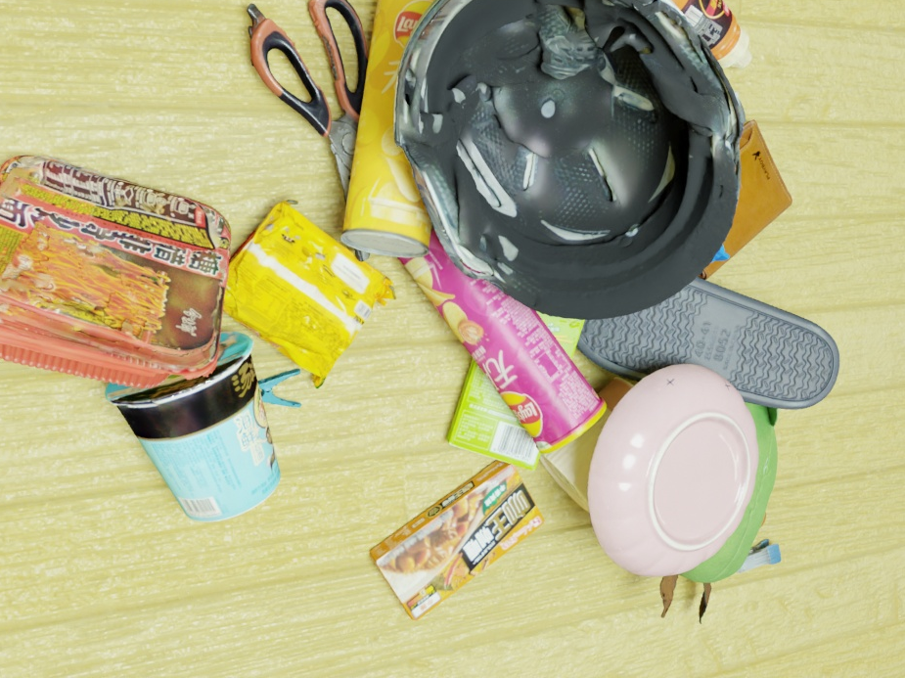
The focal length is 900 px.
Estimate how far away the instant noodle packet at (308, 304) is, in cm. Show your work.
Edges: (239, 246), (353, 339)
Physical size parallel to the image plane ≈ 12.0 cm
Size in the image = √((353 - 239)² + (339 - 246)²) = 147 px
Distance from the camera = focal length · physical size / size in the image = 900 · 12.0 / 147 = 73.5 cm
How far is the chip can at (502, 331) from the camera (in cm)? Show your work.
Edges: (432, 236), (580, 435)
Physical size parallel to the image plane ≈ 21.1 cm
Size in the image = √((580 - 432)² + (435 - 236)²) = 248 px
Distance from the camera = focal length · physical size / size in the image = 900 · 21.1 / 248 = 76.6 cm
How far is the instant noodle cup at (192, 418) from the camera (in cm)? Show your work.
Edges: (178, 380), (239, 515)
Physical size parallel to the image plane ≈ 11.4 cm
Size in the image = √((239 - 178)² + (515 - 380)²) = 148 px
Distance from the camera = focal length · physical size / size in the image = 900 · 11.4 / 148 = 69.3 cm
